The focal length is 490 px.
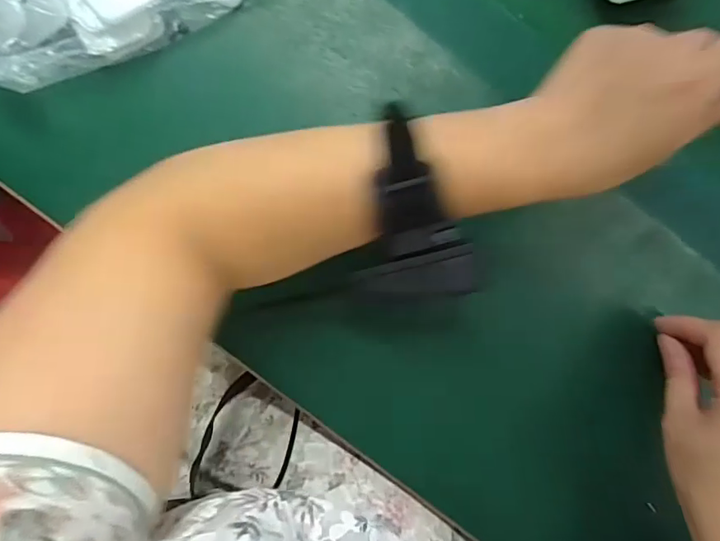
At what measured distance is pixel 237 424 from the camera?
39.9 centimetres

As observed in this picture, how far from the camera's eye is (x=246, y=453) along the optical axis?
1.214 ft

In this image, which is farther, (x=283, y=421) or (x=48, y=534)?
(x=283, y=421)

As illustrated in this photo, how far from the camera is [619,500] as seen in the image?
33.4 cm

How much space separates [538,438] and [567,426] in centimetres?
2.3

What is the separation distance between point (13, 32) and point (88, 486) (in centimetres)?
28.6

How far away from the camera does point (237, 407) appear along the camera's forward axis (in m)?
0.417

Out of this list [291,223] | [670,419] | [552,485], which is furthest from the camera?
[552,485]

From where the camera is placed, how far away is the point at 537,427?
1.184 ft

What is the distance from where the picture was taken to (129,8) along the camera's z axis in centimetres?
30.6

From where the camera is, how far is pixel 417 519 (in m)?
0.340

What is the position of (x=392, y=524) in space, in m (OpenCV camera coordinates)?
(0.023, 0.165, 0.333)

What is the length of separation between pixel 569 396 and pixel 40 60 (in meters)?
0.408

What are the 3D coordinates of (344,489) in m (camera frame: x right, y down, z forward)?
(-0.008, 0.144, 0.340)

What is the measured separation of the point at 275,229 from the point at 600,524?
0.300 m

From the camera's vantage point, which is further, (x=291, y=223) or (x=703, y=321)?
(x=703, y=321)

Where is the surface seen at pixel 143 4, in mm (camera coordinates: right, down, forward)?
(-131, -163, 308)

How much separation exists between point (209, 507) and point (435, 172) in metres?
0.164

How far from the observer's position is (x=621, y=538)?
32.9 cm

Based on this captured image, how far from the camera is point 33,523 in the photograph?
14.8 cm

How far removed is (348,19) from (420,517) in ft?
1.111

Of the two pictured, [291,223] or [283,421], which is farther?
[283,421]

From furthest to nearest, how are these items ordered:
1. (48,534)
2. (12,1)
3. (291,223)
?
(12,1), (291,223), (48,534)
